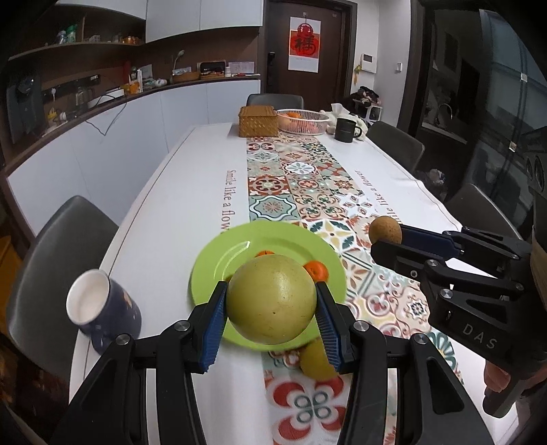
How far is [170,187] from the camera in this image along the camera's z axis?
50.1cm

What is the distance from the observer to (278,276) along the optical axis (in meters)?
0.10

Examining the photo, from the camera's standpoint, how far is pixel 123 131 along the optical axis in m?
0.95

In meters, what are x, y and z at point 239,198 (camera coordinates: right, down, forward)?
(-0.072, -0.076, 0.463)

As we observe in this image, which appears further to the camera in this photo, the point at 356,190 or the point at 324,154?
the point at 324,154

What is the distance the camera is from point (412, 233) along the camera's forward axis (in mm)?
135

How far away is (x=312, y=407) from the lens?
174 mm

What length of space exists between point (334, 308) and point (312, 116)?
107.4 cm

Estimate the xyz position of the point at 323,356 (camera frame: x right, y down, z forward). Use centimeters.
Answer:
(5.3, 12.6, 18.4)

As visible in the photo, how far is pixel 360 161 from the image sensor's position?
66.7 cm

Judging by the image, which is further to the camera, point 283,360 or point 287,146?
point 287,146

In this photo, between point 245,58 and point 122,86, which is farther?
point 245,58

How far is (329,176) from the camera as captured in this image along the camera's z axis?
1.841 ft

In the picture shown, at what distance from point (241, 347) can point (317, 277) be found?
0.13 meters

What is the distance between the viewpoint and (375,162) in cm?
67.8

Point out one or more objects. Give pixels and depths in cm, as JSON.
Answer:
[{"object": "large yellow-green round fruit", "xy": [271, 300], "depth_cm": 9.1}, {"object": "wicker box", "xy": [258, 122], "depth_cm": 75.7}, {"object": "black mug", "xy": [345, 129], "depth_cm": 78.0}, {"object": "dark mug", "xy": [102, 312], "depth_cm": 16.2}, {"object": "green plate", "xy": [232, 253], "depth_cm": 33.1}]

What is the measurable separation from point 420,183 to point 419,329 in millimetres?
552

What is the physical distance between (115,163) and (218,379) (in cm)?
124.1
